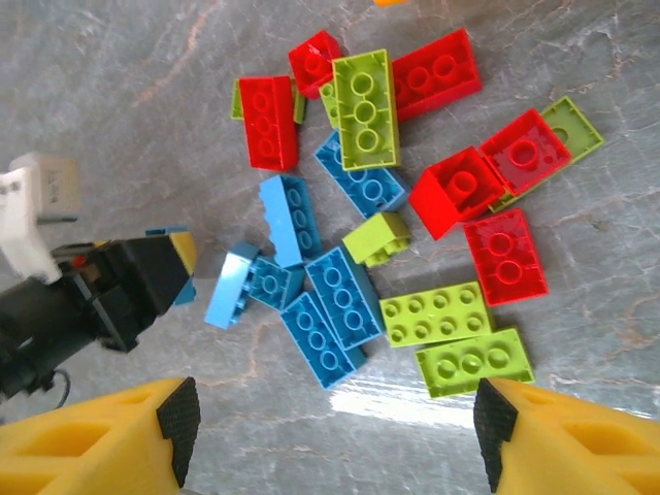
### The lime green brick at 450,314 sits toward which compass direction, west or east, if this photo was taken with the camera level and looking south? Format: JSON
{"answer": "west"}

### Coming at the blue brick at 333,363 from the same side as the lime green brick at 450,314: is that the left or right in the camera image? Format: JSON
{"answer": "right"}

